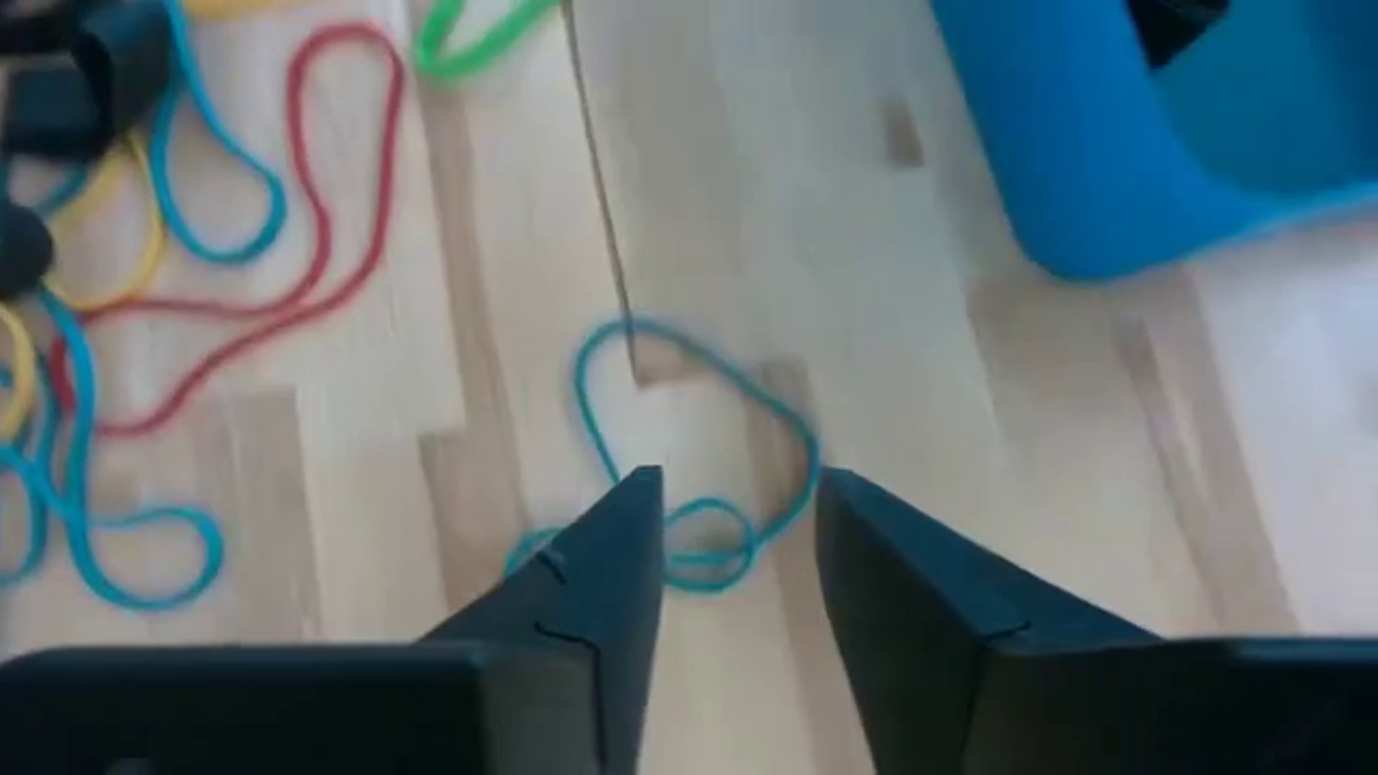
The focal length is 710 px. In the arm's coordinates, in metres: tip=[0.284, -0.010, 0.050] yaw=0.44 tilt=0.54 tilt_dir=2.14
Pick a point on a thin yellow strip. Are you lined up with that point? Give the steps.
Thin yellow strip: at (97, 192)
Spot straight below the gripper: (749, 506)
Offset right in the image ~ -0.177 m
Offset up in the image ~ 0.083 m
Image right, in the arm's axes = (cos(yaw), sin(yaw)) = (cos(0.44), sin(0.44)) = (0.905, 0.426)
Image up, in the arm's axes = (-sin(yaw), cos(yaw)) = (-0.426, 0.905)
Move = offset right * image right + offset up * image up = -0.177 * (0.905, 0.426) + 0.083 * (-0.426, 0.905) = (-0.196, 0.000) m
Target = tip + move = (0.284, -0.010) + (-0.196, 0.000) = (0.088, -0.010) m
Length of the move = sqrt((-0.196)**2 + 0.000**2) = 0.196 m
Lined up (within 0.02 m)? 0.196 >= 0.02, so no
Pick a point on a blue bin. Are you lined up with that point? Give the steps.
Blue bin: at (1159, 162)
Spot straight below the gripper: (749, 506)
Offset right in the image ~ 0.074 m
Offset up in the image ~ 0.060 m
Image right, in the arm's axes = (cos(yaw), sin(yaw)) = (cos(0.44), sin(0.44)) = (0.905, 0.426)
Image up, in the arm's axes = (-sin(yaw), cos(yaw)) = (-0.426, 0.905)
Move = offset right * image right + offset up * image up = 0.074 * (0.905, 0.426) + 0.060 * (-0.426, 0.905) = (0.041, 0.086) m
Target = tip + move = (0.284, -0.010) + (0.041, 0.086) = (0.325, 0.076) m
Length of the move = sqrt(0.041**2 + 0.086**2) = 0.095 m
Lined up (within 0.02 m)? 0.095 >= 0.02, so no
